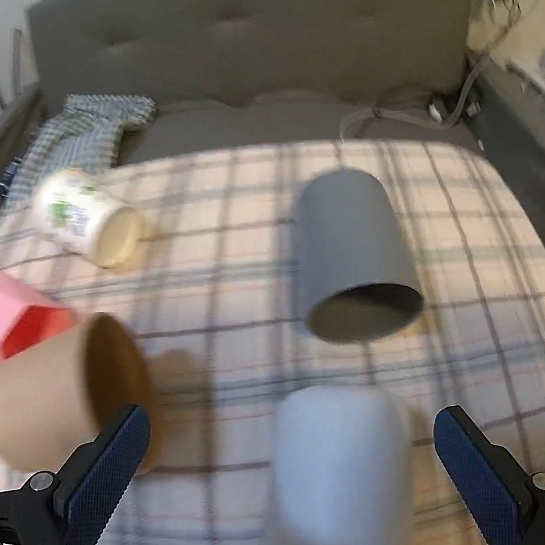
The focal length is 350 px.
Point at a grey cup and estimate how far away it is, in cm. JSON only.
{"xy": [358, 282], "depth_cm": 17.0}
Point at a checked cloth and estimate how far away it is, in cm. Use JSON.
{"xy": [496, 344], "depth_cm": 22.1}
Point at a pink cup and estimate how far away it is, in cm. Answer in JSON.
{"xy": [9, 313], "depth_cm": 17.2}
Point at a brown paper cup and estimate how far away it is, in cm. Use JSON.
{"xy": [50, 397], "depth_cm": 12.7}
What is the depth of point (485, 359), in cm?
21.6
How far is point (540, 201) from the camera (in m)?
0.513
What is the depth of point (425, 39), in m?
0.605
